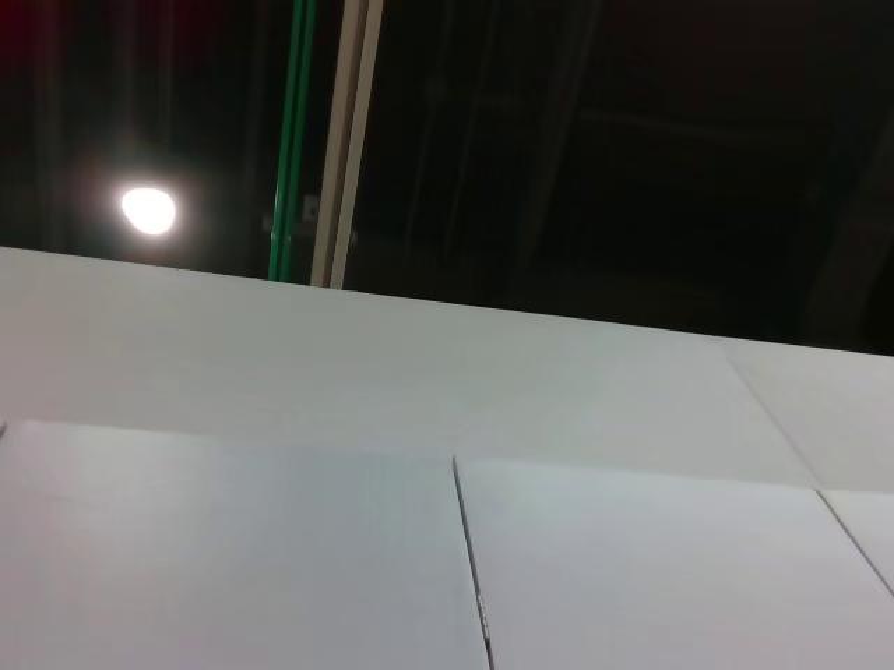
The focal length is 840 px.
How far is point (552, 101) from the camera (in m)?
2.276
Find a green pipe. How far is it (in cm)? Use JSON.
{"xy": [287, 140], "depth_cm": 224.5}
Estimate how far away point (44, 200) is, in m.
2.255
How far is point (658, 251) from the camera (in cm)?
257.4
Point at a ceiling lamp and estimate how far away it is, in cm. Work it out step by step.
Position in the image: (148, 210)
Edges: (148, 186), (148, 236)
Apparent size = 236 - 186 = 50 px
True size ≈ 14.4 cm
Depth = focal length * true size / apparent size = 840 * 14.4 / 50 = 241.9 cm
